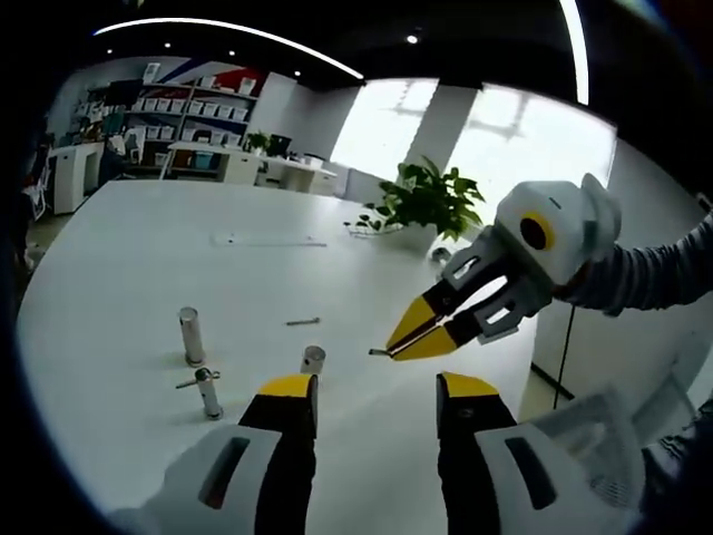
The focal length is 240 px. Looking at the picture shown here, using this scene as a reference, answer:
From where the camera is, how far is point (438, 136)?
2564 mm

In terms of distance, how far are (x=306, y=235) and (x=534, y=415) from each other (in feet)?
6.608

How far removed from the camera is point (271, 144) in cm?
291.0

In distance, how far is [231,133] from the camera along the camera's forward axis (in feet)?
11.262

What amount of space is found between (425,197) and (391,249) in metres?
0.226

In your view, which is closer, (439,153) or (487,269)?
(487,269)

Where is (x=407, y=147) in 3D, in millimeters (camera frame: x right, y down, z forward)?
(516, -1829, 3072)

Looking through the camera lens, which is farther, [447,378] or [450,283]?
[450,283]

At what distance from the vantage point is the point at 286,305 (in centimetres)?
33.8

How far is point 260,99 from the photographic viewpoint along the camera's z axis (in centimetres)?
354.2

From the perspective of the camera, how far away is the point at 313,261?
1.659ft

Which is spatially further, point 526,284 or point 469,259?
point 469,259

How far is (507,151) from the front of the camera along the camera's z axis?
6.955ft

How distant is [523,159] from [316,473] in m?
2.929

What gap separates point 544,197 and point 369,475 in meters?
0.258

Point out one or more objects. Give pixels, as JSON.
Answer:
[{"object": "fitted cotter pin", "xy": [193, 381]}]

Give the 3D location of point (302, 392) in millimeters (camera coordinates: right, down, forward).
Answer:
(-28, 48, 83)

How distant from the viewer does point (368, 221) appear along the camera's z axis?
2.573 ft
